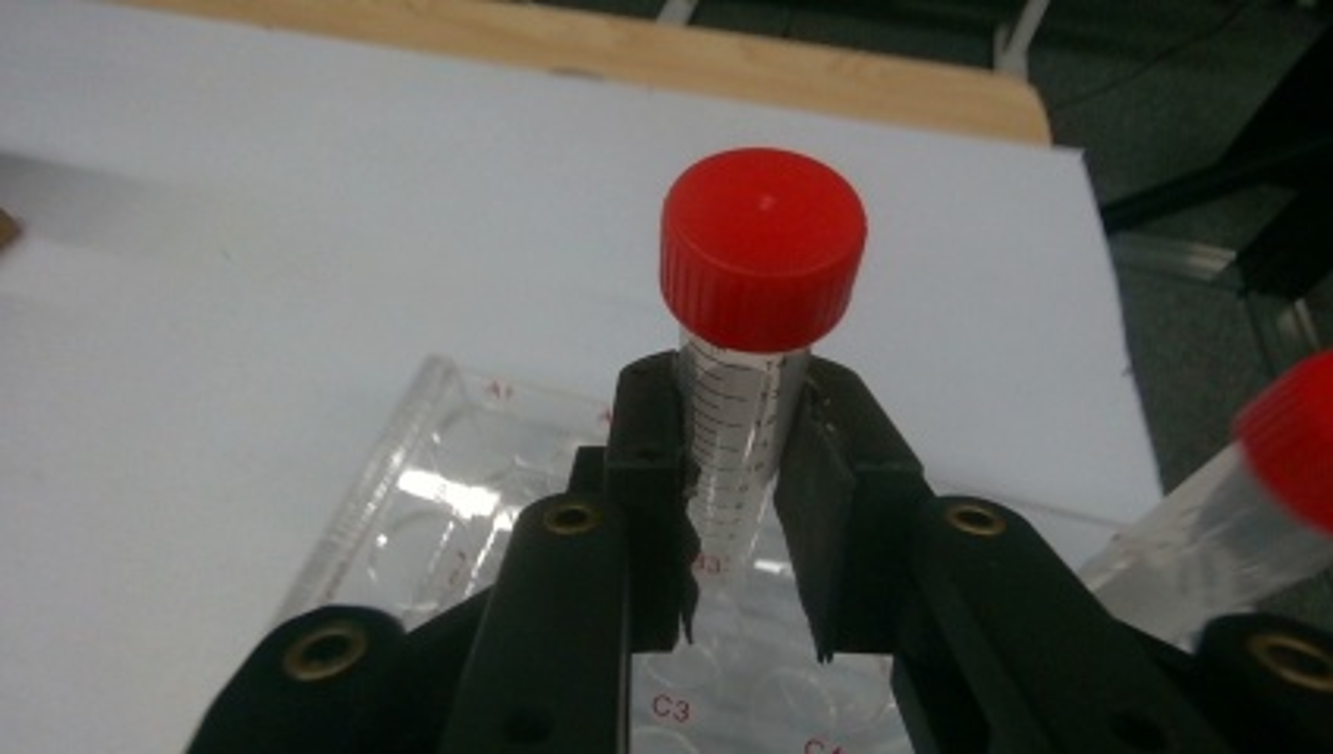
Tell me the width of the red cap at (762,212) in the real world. Something like 1.8 centimetres.
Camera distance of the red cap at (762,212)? The depth is 6.3 centimetres.
